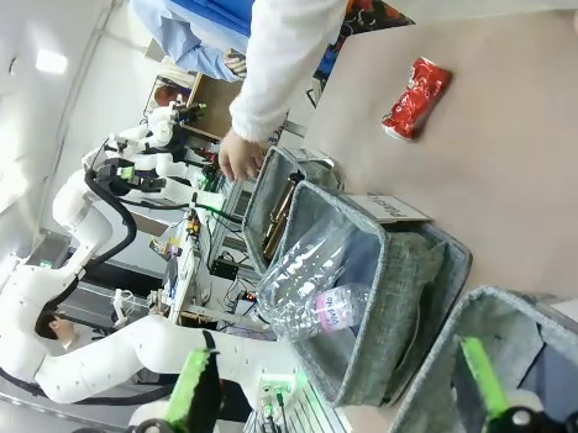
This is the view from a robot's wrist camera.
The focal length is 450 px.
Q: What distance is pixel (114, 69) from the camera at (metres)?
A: Its depth is about 5.393 m.
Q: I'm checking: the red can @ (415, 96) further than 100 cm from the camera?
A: No.
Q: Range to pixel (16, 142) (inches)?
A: Its depth is about 154.4 in.
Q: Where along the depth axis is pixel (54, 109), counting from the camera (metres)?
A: That's 4.590 m.
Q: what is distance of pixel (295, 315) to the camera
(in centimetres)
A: 61.8 cm.
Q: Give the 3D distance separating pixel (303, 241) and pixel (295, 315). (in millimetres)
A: Around 136 mm.
